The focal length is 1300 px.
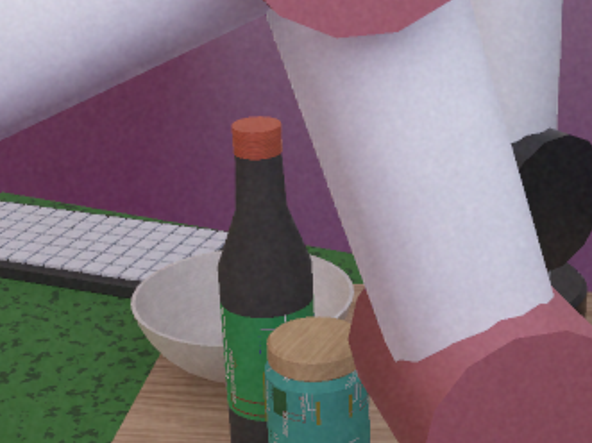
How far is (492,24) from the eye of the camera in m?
0.904

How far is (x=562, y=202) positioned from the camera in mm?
952

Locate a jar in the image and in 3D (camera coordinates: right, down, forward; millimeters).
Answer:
(317, 429), at (12, 120, 744)

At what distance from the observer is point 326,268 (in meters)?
1.016

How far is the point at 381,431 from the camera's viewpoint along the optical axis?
891mm

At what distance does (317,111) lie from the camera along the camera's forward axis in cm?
50.5

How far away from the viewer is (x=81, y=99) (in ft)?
1.654

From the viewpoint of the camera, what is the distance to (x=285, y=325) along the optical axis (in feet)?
2.525

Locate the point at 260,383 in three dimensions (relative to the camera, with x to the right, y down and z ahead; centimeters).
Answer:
(-2.3, 10.3, 82.3)

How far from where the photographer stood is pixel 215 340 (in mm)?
1015

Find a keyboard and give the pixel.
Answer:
(54, 245)
